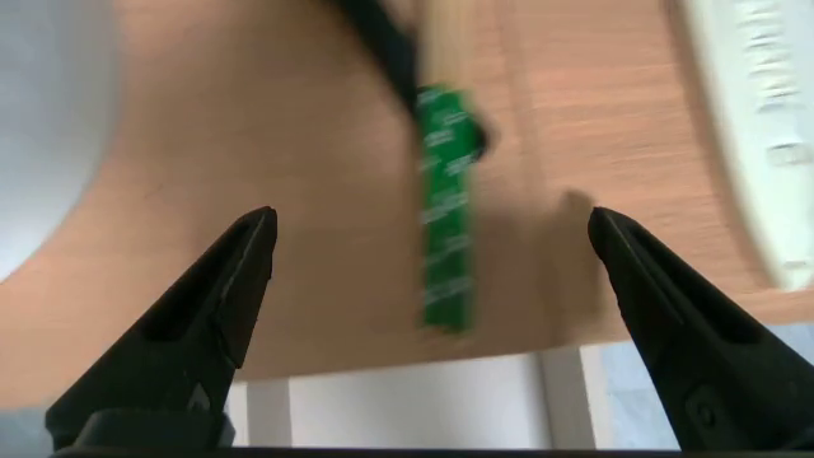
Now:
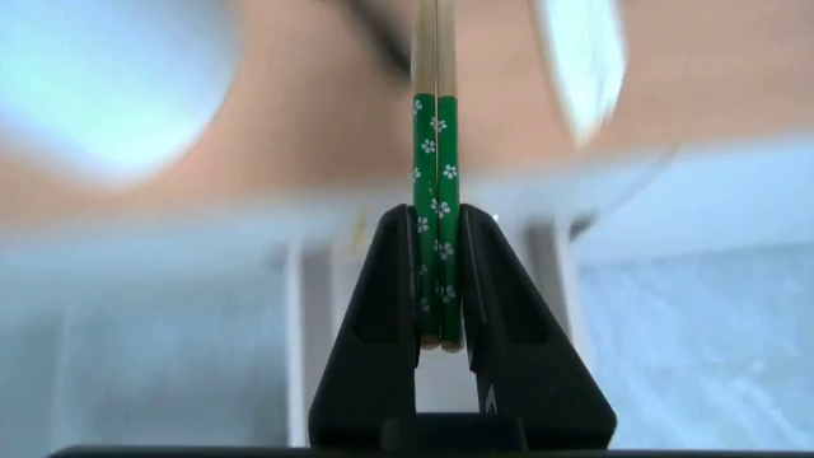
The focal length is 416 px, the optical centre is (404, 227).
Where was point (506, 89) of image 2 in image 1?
[620, 194]
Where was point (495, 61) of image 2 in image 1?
[594, 137]
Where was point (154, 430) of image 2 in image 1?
out of view
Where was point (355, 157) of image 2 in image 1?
[338, 326]
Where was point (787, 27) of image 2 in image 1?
out of view
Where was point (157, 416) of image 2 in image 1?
out of view
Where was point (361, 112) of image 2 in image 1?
[347, 230]
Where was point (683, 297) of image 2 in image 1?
hidden
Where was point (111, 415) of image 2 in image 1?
out of view
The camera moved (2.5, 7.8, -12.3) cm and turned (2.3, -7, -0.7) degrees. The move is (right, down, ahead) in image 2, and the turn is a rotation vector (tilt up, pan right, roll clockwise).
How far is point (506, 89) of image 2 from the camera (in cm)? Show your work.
In image 1: (620, 194)
Lens distortion: small
With the camera's turn undone = (620, 194) rotated by (-2.3, 7, 0.7) degrees = (689, 212)
Disparity in x = 689 - 506 = 183 px
Pixels from centre = 689 - 404 = 285 px
Depth = (focal length · move right - pixels from centre · move ahead) / disparity = (416 · 2.5 - 285 · (-12.3)) / 183 = (1040 - (-3505.5)) / 183 = 4545.5 / 183 = 24.8 cm
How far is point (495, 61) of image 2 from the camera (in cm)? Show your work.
In image 1: (594, 137)
Lens distortion: small
With the camera's turn undone = (594, 137) rotated by (-2.3, 7, 0.7) degrees = (659, 152)
Disparity in x = 659 - 495 = 164 px
Pixels from centre = 659 - 404 = 255 px
Depth = (focal length · move right - pixels from centre · move ahead) / disparity = (416 · 2.5 - 255 · (-12.3)) / 164 = (1040 - (-3136.5)) / 164 = 4176.5 / 164 = 25.5 cm
